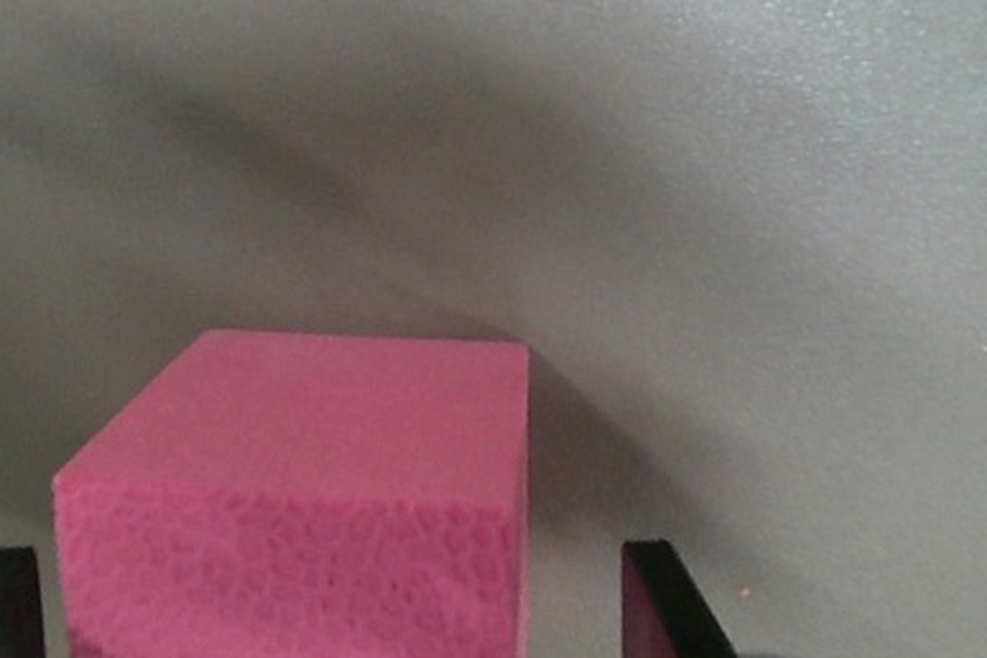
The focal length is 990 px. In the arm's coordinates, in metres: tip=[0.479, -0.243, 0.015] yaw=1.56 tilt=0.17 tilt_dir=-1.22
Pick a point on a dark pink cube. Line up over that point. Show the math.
Dark pink cube: pixel (304, 570)
Where the gripper would land: (333, 559)
Gap right in the picture: about 0.005 m, after correcting for the viewing angle (in raw pixels, the point is left of the landing spot)
Gap up in the picture: about 0.021 m
Picture right, in the arm's axes = (cos(yaw), sin(yaw)) = (cos(1.56), sin(1.56)) = (0.011, 1.000)
Picture up, in the arm's axes = (-sin(yaw), cos(yaw)) = (-1.000, 0.011)
Move = gap right * picture right + gap up * picture up = 0.005 * (0.011, 1.000) + 0.021 * (-1.000, 0.011) = (-0.021, 0.005) m
New position = tip + move = (0.479, -0.243) + (-0.021, 0.005) = (0.458, -0.238) m
Length of the move = sqrt((-0.021)^2 + 0.005^2) = 0.022 m
Lined up already (within 0.02 m)? 0.022 >= 0.02, so no
